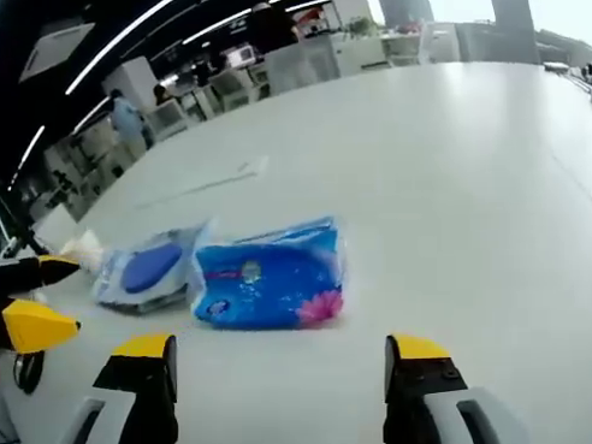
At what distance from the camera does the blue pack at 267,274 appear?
21.5 cm.
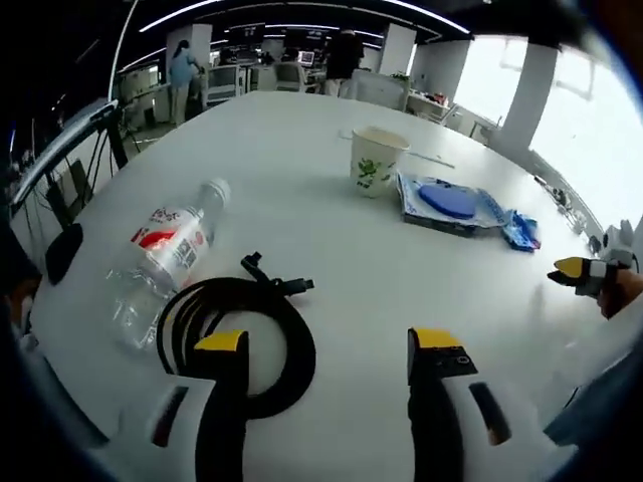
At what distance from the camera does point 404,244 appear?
22.5 cm.
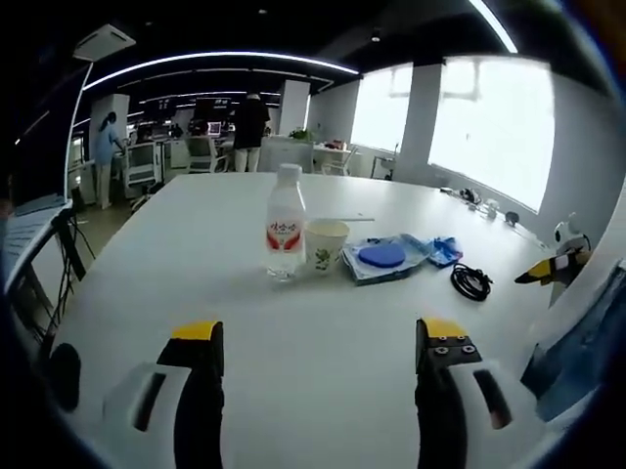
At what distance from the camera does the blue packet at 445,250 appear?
46.7 cm.
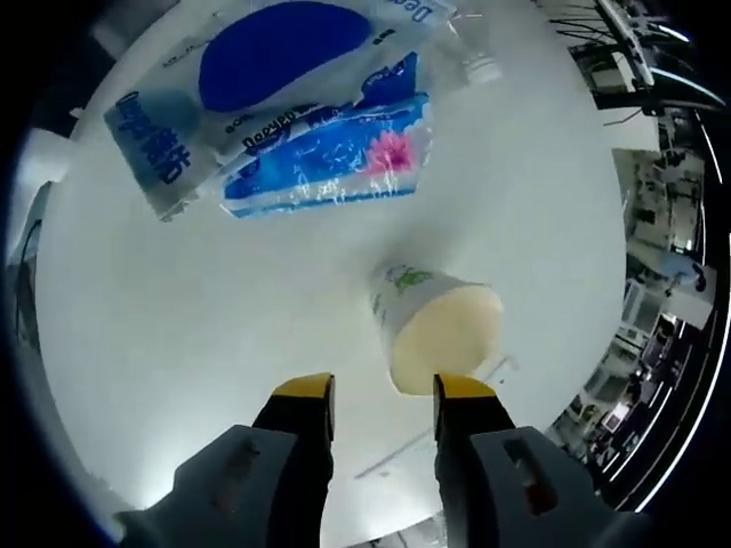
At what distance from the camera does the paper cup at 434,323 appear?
11.4 cm.
